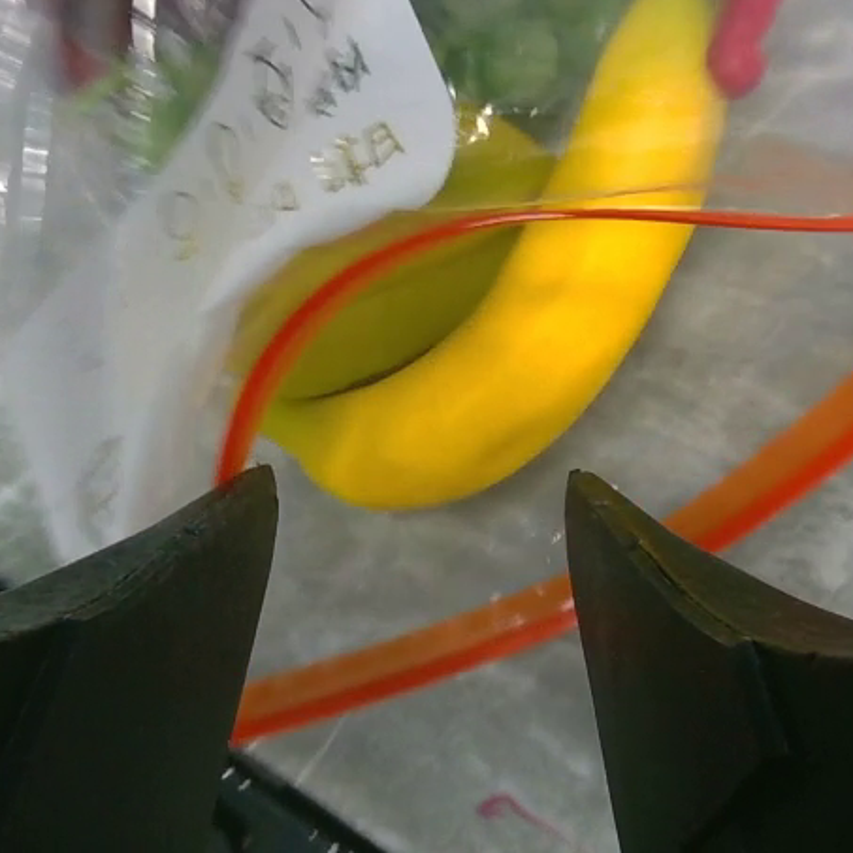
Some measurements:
Q1. Wiping the photo from its right edge toward its left edge, which gets reached sooner, the yellow banana at pixel (562, 345) or the orange-red zipper strip at pixel (806, 450)? Return JSON.
A1. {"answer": "the orange-red zipper strip"}

Q2. Which way, right or left, is the correct direction to pan the camera to centre the orange-red zipper strip at pixel (806, 450)? Return JSON.
A2. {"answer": "right"}

